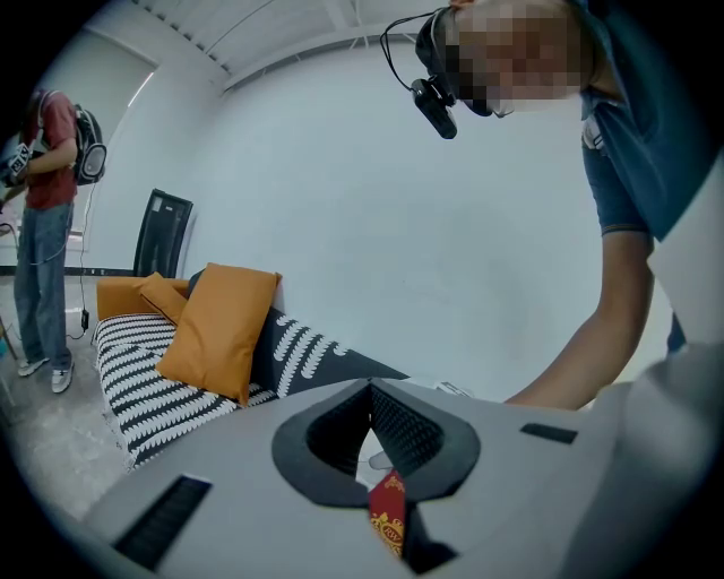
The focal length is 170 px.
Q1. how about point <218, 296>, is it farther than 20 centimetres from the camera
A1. Yes.

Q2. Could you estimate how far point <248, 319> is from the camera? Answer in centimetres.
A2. 53.3 centimetres.

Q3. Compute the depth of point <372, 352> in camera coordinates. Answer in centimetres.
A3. 58.8 centimetres.

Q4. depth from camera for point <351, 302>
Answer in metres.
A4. 0.615 metres.

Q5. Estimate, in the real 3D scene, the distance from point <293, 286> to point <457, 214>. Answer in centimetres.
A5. 67.7 centimetres.

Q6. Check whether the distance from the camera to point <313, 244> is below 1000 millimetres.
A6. Yes.

